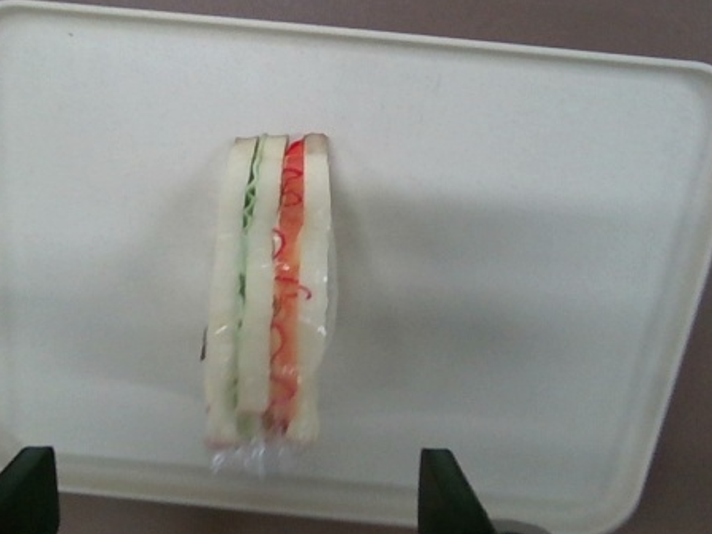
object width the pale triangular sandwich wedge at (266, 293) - 2 inches
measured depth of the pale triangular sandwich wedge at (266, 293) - 10 inches
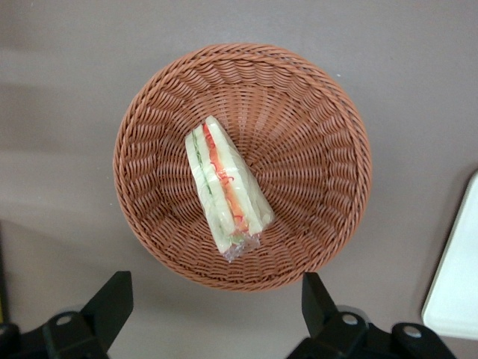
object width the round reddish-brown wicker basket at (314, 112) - 11 inches
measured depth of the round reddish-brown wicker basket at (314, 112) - 13 inches
